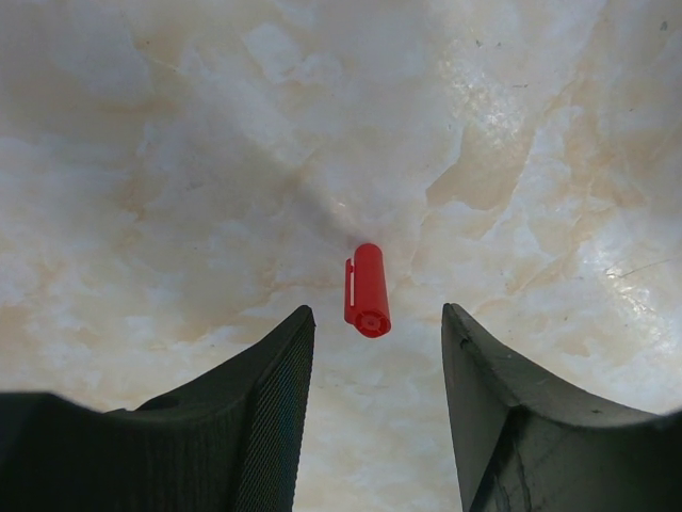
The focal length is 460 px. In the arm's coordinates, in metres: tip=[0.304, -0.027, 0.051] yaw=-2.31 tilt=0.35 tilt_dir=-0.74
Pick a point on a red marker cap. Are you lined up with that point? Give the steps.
Red marker cap: pixel (366, 282)
Spot straight below the gripper: (378, 315)
Gap right in the picture ≈ -0.004 m
Gap up in the picture ≈ 0.006 m
Picture right, in the arm's axes = (cos(yaw), sin(yaw)) = (cos(-2.31), sin(-2.31)) = (-0.674, -0.739)
Picture up, in the arm's axes = (-sin(yaw), cos(yaw)) = (0.739, -0.674)
Move = gap right * picture right + gap up * picture up = -0.004 * (-0.674, -0.739) + 0.006 * (0.739, -0.674) = (0.007, -0.001) m
Goal = tip + move = (0.304, -0.027) + (0.007, -0.001) = (0.311, -0.028) m
Length of the move = sqrt(0.007^2 + (-0.001)^2) = 0.007 m
Lined up (within 0.02 m)? 0.007 < 0.02, so yes
